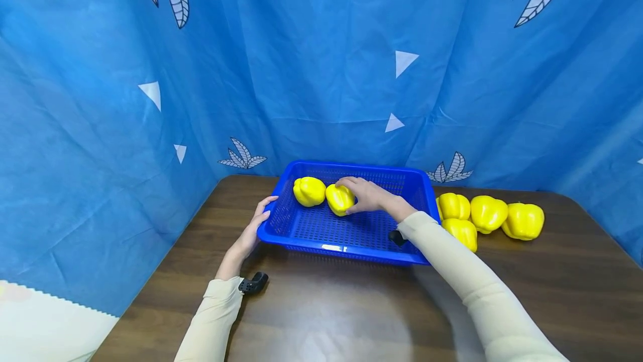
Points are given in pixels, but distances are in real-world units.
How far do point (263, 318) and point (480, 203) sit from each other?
0.53 meters

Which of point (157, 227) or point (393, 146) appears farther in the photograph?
point (393, 146)

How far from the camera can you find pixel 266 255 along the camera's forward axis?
51.8 cm

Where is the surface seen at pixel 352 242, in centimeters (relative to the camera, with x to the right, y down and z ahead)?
(6.9, 15.5, 52.9)

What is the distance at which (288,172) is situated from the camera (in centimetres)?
58.1

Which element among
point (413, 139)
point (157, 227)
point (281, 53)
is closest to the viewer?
point (281, 53)

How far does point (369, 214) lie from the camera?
0.58 metres

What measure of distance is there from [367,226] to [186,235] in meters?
0.45

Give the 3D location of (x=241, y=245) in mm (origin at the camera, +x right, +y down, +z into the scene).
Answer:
(-154, 136, 440)

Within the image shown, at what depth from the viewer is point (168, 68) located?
466 millimetres

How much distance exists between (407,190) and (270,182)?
0.40 m

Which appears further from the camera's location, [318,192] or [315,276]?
[318,192]

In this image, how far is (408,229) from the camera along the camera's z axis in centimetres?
40.2

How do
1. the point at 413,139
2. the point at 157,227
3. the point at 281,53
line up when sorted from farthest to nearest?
the point at 413,139, the point at 157,227, the point at 281,53

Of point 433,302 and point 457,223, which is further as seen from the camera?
point 457,223

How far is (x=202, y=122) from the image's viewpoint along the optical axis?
1.934 ft

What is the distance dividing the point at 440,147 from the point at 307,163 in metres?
0.34

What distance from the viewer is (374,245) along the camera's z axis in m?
0.52

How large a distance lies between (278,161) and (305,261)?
0.34 m

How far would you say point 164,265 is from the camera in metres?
0.51

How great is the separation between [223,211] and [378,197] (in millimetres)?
412

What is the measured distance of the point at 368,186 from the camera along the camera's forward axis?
0.51 m

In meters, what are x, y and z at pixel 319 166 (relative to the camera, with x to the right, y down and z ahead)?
(-0.009, -0.047, 0.642)
